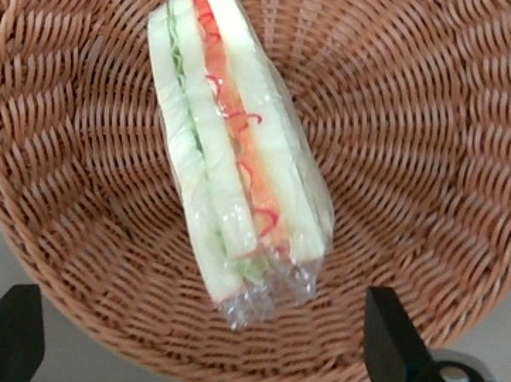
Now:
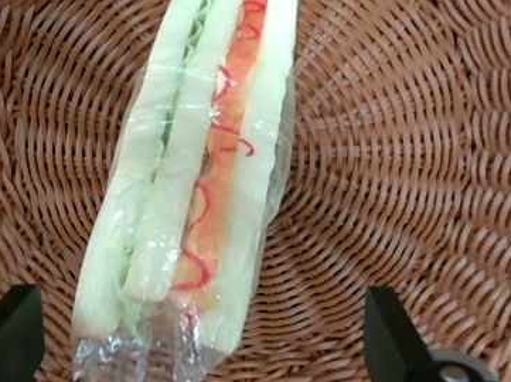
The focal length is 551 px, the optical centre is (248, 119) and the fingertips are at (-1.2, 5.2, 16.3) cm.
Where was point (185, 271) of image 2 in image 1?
[261, 222]
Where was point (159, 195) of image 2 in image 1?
[214, 185]
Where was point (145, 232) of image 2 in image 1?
[218, 213]
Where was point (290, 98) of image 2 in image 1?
[269, 65]
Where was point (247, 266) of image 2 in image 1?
[297, 194]
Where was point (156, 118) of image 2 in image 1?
[185, 137]
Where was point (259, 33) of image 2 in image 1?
[219, 34]
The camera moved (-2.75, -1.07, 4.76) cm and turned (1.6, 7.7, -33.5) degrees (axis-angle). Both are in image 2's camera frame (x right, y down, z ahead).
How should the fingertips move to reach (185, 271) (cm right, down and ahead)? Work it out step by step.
Match in image 1: (261, 222)
Lens distortion: small
Corrected for the turn = (261, 222) rotated by (-1.6, -7.7, 33.5) degrees = (126, 207)
Parallax in y = 207 - 271 = -64 px
Pixels from centre = 207 - 119 = 88 px
Depth = (focal length * move down - pixels from centre * move ahead) / parallax = (551 * (-1.07) - 88 * 4.76) / (-64) = (-589.57 - 418.88) / (-64) = -1008.45 / (-64) = 15.8 cm
Right of the camera = (x - centre x) * depth / focal length = (185 - 248) * 15.8 / 551 = -1.8 cm
Down from the camera = (y - centre y) * depth / focal length = (271 - 119) * 15.8 / 551 = 4.4 cm
From the fingertips = (right, down, depth) - fingertips = (-1.8, 4.4, 15.8) - (-1.2, 5.2, 16.3) = (-0.6, -0.8, -0.5) cm
Between the fingers? yes
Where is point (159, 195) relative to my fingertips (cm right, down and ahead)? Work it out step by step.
Match in image 1: (214, 185)
Lens distortion: small
Corrected for the turn = (214, 185) rotated by (-1.6, -7.7, 33.5) degrees = (106, 149)
Parallax in x = 106 - 159 = -53 px
Pixels from centre = 106 - 248 = -142 px
Depth = (focal length * move right - pixels from centre * move ahead) / parallax = (551 * (-2.75) - (-142) * 4.76) / (-53) = (-1515.25 - (-675.92)) / (-53) = -839.33 / (-53) = 15.8 cm
Right of the camera = (x - centre x) * depth / focal length = (159 - 248) * 15.8 / 551 = -2.6 cm
Down from the camera = (y - centre y) * depth / focal length = (195 - 119) * 15.8 / 551 = 2.2 cm
From the fingertips = (right, down, depth) - fingertips = (-2.6, 2.2, 15.8) - (-1.2, 5.2, 16.3) = (-1.4, -3.0, -0.5) cm
Between the fingers? no
